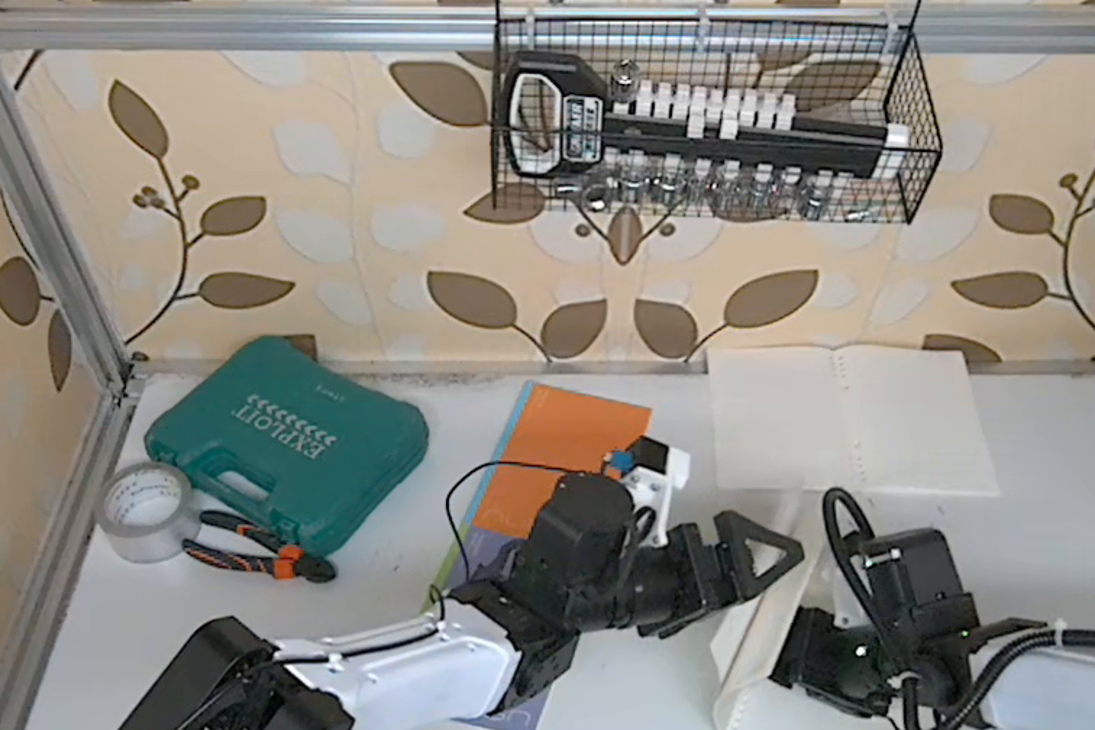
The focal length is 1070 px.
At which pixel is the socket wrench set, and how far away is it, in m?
(619, 144), 0.873 m
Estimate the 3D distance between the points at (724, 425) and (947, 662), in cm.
52.6
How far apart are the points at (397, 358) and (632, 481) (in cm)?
52.4
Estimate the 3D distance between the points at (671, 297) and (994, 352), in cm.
39.5
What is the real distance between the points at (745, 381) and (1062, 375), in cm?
37.5
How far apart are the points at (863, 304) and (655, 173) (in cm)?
40.2
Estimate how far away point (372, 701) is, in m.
0.546
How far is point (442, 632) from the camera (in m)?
0.628
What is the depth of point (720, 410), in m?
1.203
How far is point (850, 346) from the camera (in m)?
1.240
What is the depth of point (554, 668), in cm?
69.3
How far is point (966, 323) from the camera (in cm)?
121.0
